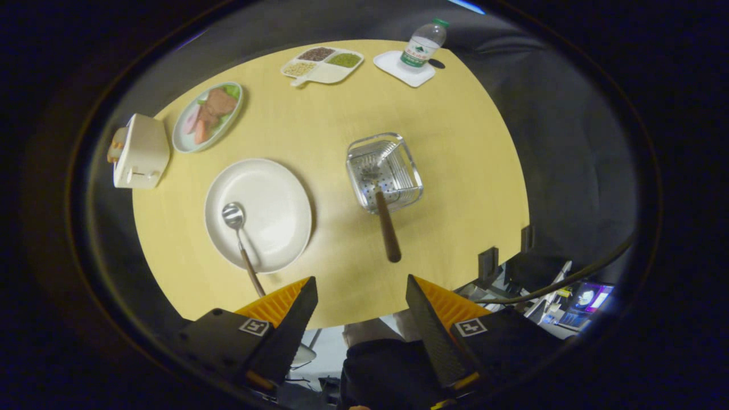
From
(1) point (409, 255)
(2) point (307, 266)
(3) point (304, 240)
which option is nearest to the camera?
(3) point (304, 240)

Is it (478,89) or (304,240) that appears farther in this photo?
(478,89)

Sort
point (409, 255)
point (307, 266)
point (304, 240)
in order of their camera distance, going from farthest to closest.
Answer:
point (409, 255) > point (307, 266) > point (304, 240)

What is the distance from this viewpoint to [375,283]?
333 mm

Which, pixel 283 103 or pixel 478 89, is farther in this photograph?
pixel 478 89

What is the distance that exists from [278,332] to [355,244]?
0.26m

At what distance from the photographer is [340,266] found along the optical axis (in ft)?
1.05

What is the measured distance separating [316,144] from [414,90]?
0.28 metres

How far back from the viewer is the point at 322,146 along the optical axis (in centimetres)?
31.0

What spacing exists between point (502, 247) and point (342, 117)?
514mm

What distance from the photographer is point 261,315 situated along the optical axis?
0.08 metres

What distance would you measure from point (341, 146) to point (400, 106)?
16.7 centimetres

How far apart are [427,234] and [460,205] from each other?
0.338 feet

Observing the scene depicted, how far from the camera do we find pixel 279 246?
0.30 meters

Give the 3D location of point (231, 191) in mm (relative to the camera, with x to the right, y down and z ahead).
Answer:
(-251, -44, 273)

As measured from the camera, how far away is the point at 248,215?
28.5 cm

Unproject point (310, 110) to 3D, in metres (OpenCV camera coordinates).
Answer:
(-0.115, -0.232, 0.303)

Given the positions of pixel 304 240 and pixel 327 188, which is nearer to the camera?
pixel 304 240

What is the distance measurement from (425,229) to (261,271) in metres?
0.32

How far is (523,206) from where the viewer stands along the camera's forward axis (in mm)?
402

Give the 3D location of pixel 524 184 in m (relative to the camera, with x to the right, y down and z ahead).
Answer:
(0.458, -0.096, 0.403)

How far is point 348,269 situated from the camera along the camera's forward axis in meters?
0.32

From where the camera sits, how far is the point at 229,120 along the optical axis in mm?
243
